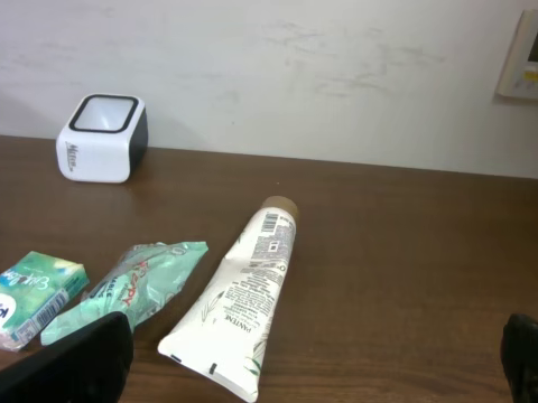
Prompt: Compute the lateral displacement of the teal pouch at x=144, y=281 from the center of the fingertips. (in m) Answer in JSON. Positive means left.
Response: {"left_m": 0.133}

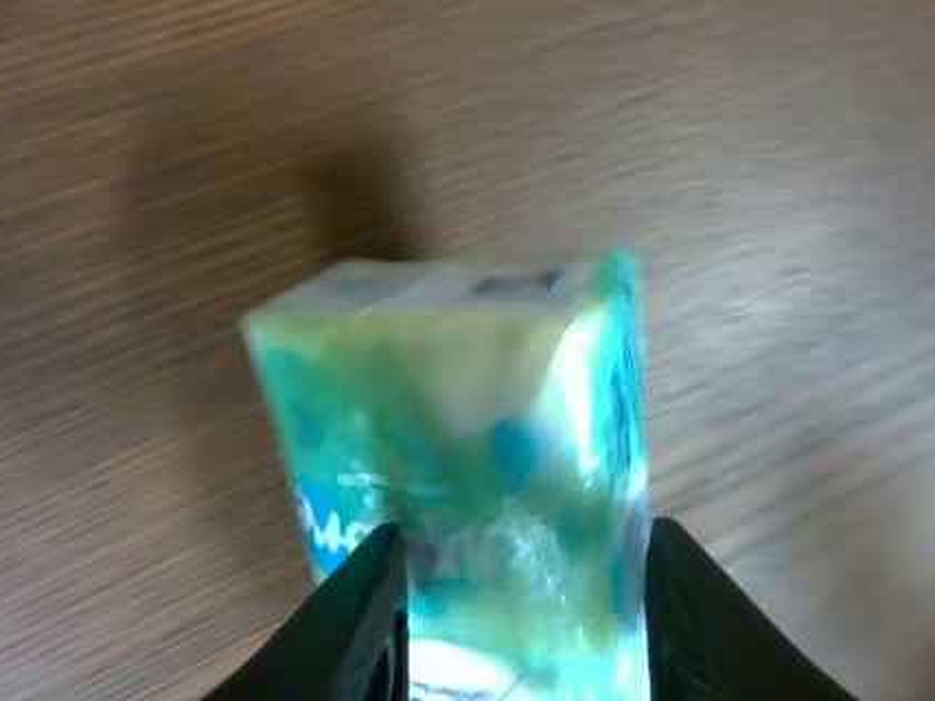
Prompt: Compute the lateral displacement of the teal wrapper from the center of the fingertips. (in m) Answer in JSON. Count left as positive.
Response: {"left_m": 0.009}

